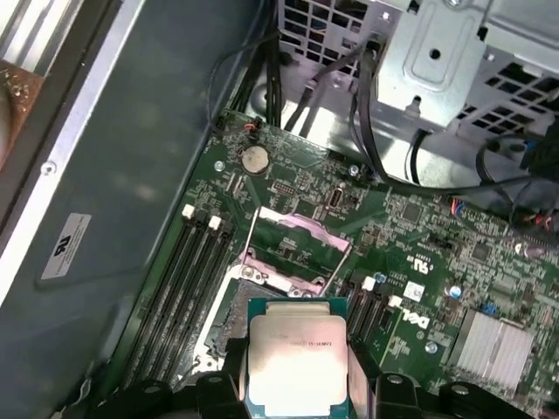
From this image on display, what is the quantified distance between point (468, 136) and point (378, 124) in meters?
0.07

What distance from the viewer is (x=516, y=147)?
0.894ft

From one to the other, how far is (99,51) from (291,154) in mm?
165

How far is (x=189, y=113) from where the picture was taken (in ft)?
0.72

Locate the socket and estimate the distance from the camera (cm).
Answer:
[229,305], 25.1 cm

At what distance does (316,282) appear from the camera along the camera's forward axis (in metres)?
0.25

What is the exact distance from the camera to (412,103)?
0.18 metres

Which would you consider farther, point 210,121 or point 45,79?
point 210,121

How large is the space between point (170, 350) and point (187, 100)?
6.86 inches

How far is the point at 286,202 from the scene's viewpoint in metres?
0.26

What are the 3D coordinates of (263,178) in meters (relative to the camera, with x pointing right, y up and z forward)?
(-0.011, 0.026, 0.261)

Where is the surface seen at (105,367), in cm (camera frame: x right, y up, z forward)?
(-12.5, -11.3, 25.0)

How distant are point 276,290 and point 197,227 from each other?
0.07m

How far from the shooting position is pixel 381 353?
0.25 metres

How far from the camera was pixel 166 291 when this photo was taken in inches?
10.01

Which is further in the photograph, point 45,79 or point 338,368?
point 338,368

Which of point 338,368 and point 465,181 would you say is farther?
point 465,181

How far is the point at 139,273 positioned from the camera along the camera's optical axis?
0.800 ft
